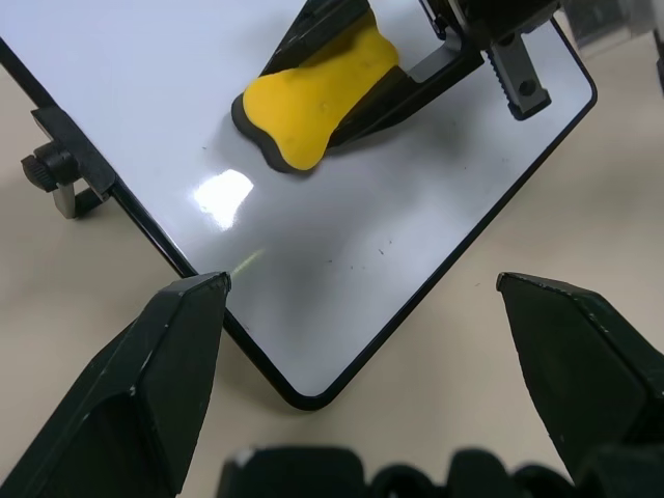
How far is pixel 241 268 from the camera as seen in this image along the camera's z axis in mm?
147

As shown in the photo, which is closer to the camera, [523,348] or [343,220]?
[523,348]

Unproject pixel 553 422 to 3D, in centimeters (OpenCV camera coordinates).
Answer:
(4.4, 3.4, 8.0)

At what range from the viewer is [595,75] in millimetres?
286

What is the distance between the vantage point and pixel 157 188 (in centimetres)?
13.9

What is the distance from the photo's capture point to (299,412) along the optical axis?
160mm

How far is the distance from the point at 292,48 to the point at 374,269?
8.9 cm

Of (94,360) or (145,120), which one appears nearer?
(94,360)

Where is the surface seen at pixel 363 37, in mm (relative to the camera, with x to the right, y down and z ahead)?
(12, -82, 157)

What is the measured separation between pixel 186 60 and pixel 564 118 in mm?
217

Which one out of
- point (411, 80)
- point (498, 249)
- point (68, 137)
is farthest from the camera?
point (498, 249)

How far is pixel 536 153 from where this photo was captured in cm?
22.8

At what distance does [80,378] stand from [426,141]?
0.173 metres

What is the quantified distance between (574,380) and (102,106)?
15.4 cm

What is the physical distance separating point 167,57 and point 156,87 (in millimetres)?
14

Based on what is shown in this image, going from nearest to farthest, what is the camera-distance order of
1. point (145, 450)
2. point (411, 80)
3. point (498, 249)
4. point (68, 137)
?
point (145, 450), point (68, 137), point (411, 80), point (498, 249)

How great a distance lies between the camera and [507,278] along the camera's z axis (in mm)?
103

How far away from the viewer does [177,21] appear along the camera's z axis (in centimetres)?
15.3

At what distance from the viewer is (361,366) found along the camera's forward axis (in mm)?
159

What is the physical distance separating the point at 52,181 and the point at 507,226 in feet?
0.657

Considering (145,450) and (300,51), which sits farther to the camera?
(300,51)

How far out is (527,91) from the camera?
0.149m

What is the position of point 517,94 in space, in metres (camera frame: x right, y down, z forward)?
(0.067, -0.056, 0.147)
